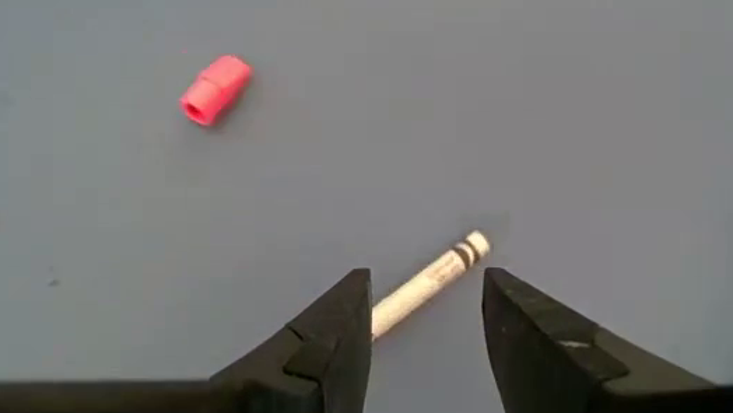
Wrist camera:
> Compute the depth of the whitish crayon at column 428, row 286 in camera coordinates.
About 15.6 centimeters.
> Is the surface at column 638, row 147 less than 30 centimeters from the camera? Reply YES or NO.
YES.
> How far off is the surface at column 280, row 233 from whoever took this picture?
About 15.7 centimeters.
> Find the real distance, not the image one, between the surface at column 263, row 235 and the whitish crayon at column 428, row 286.
About 5.9 centimeters.
> Give me the depth of the surface at column 56, row 62.
About 15.7 centimeters.
> For the log: distance between the surface at column 280, row 233 and the surface at column 686, row 21?
About 18.5 centimeters.
